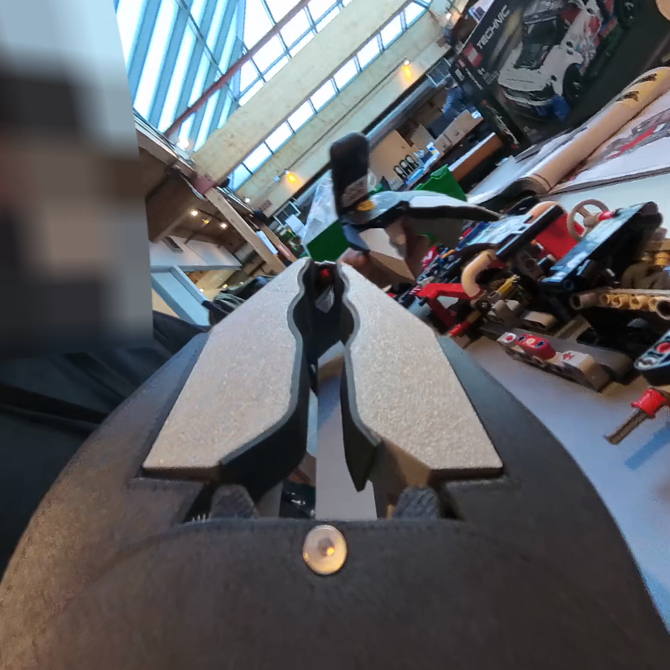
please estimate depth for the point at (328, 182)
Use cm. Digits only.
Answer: 100.9
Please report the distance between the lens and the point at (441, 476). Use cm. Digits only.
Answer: 6.7
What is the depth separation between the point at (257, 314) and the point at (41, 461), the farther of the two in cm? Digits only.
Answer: 16.7
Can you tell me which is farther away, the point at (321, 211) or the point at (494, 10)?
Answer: point at (321, 211)
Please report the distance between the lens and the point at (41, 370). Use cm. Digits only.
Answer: 31.1
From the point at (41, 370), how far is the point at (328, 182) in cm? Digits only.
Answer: 87.7
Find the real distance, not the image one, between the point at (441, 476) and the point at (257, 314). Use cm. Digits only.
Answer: 6.2
